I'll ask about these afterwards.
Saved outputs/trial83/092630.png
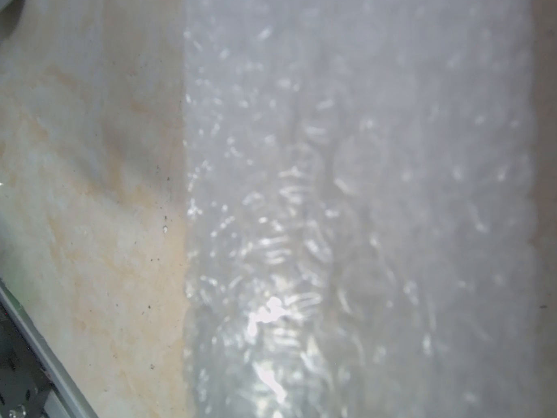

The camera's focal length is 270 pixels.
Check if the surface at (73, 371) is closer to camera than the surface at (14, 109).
yes
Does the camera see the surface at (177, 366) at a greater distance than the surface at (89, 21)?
no
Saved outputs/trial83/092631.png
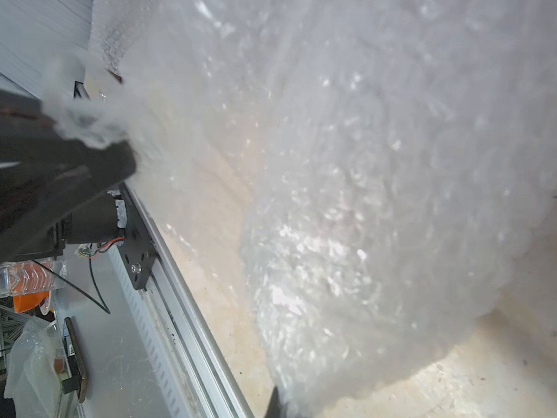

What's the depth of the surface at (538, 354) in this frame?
Somewhere near 4.0 in.
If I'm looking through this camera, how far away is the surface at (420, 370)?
5.2 in or so.
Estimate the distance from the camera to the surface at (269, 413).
It's 2.9 in away.
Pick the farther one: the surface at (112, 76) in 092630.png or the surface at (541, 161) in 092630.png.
It's the surface at (112, 76) in 092630.png.
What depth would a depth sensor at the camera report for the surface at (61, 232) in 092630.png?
The surface at (61, 232) in 092630.png sits about 9.5 in away.
